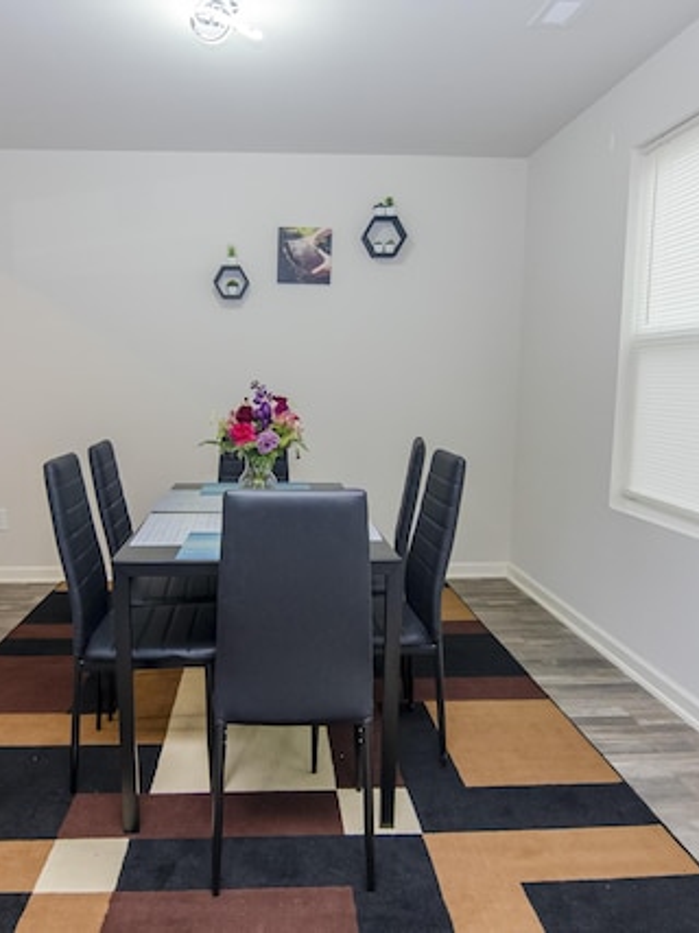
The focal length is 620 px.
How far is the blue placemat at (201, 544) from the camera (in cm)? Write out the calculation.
Edge pixels: (178, 551), (220, 551)
Physical size: about 12.8 cm
Apparent size = 220 - 178 = 42 px
Depth = focal length * physical size / apparent size = 620 * 12.8 / 42 = 189.0 cm
